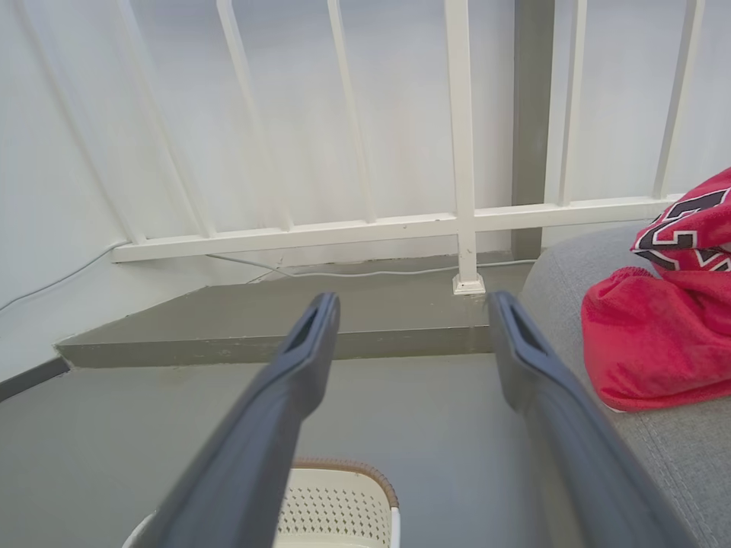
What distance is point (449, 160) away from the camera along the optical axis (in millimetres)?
954

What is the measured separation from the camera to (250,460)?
6.4 centimetres

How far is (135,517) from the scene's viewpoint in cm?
60.1

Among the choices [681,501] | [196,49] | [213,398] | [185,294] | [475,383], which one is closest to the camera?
[681,501]

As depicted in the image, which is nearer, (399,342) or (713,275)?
(713,275)

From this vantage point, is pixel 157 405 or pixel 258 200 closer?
pixel 157 405

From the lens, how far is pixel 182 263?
1054 mm

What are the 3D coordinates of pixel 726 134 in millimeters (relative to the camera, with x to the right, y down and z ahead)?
(872, -340, 796)

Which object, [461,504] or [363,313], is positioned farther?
[363,313]

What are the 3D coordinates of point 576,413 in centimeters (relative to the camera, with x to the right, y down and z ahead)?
(4.0, 2.6, 6.6)

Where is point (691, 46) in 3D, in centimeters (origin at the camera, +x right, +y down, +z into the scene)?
(54.3, -38.2, 55.1)

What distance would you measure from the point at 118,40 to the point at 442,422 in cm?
99.2

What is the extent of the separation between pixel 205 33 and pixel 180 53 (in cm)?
8.2

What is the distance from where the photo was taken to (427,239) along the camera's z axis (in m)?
1.039

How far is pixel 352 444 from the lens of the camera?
64.1 cm

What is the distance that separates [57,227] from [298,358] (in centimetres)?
104.5

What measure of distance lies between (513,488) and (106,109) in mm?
1088

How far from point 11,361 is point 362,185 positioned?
92.4 cm

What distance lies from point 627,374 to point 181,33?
1.111m

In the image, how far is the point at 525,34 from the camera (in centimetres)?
74.0

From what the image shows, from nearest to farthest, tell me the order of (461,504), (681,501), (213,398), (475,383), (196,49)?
(681,501), (461,504), (475,383), (213,398), (196,49)

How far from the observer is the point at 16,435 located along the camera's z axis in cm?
81.2

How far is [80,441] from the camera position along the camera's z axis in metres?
0.767
